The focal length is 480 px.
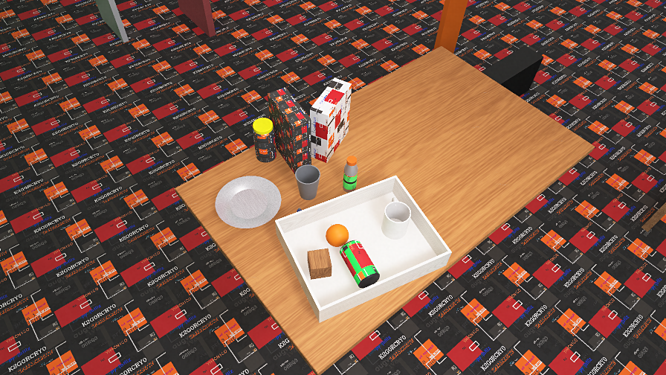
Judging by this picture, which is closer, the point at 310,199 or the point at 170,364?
the point at 310,199

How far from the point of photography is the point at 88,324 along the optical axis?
1991 millimetres

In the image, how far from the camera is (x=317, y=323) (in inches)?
49.22

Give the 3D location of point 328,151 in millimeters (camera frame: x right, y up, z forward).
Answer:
(-13, 118, 1564)

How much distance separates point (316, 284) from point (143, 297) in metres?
1.10

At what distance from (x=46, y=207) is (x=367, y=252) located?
5.879 feet

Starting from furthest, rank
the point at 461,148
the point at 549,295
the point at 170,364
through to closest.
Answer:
the point at 549,295 → the point at 170,364 → the point at 461,148

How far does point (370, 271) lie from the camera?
127.2 centimetres

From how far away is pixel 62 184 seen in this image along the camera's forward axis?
2434 mm

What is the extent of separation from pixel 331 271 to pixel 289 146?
414 mm

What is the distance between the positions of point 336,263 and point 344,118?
498 millimetres

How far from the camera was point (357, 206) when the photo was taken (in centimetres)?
148.3

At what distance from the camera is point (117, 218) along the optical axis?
2319 mm

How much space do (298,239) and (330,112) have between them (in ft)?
1.27

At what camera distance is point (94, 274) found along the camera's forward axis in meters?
2.13

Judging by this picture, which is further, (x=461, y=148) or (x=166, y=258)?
(x=166, y=258)

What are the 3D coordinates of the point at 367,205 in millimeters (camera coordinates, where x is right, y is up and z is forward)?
(108, -57, 1486)

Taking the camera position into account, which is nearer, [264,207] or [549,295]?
[264,207]

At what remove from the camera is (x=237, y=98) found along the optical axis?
2873 mm

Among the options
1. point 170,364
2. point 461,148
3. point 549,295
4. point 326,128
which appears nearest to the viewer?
point 326,128

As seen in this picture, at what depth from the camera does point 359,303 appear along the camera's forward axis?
1.28 meters

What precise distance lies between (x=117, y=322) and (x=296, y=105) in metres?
1.27

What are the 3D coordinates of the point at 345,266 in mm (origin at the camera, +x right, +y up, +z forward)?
(35, -224, 1352)
